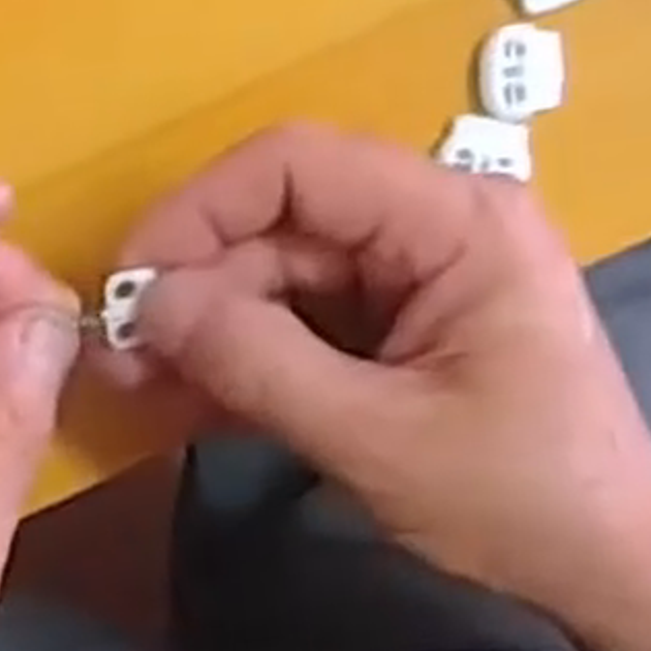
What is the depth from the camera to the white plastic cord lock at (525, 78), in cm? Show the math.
Edges: (520, 22), (520, 122)
True size across the line of sight ≈ 2.4 cm
Size in pixels = 122 - 22 = 100 px
Focal length ≈ 1510 px
Depth = focal length · true size / size in pixels = 1510 · 2.4 / 100 = 36.2 cm
